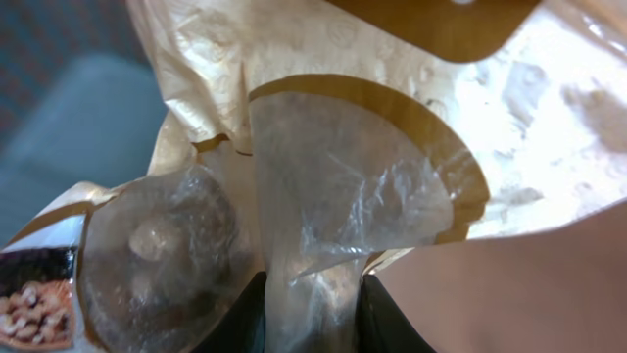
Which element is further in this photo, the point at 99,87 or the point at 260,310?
the point at 99,87

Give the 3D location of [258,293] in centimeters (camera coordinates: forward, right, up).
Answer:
(7.8, -1.4, -2.9)

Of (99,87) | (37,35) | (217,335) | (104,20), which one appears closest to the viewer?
(217,335)

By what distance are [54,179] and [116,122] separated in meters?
0.111

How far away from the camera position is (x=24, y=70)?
0.394m

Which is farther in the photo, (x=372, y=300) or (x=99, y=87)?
(x=99, y=87)

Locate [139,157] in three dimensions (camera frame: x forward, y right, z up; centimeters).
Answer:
(45.5, -25.1, 2.9)

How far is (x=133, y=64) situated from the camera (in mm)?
490

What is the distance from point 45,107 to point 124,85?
0.104 m

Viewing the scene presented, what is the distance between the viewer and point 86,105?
1.511 ft

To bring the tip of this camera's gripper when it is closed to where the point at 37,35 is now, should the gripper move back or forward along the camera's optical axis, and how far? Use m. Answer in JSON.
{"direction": "forward", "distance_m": 0.300}

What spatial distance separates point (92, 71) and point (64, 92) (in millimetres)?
52

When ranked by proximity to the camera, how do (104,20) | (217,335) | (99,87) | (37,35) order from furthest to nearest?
(99,87), (104,20), (37,35), (217,335)

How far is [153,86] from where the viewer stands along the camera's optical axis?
49.5 centimetres

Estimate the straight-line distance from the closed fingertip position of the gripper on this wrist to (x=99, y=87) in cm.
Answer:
52.4

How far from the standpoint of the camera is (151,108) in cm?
48.3

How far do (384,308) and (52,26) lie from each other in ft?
1.760

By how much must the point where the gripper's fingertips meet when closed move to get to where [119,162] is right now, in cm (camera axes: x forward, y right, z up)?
(35.3, -27.6, 5.5)

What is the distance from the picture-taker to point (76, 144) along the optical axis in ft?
1.448

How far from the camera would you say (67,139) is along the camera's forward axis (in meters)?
0.439

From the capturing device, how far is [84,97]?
462mm

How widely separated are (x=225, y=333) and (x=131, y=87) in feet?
1.740

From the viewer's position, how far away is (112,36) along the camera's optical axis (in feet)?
1.478

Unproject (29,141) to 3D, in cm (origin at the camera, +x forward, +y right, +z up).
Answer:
(42.0, -38.0, 4.7)

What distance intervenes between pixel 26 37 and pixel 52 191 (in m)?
0.190
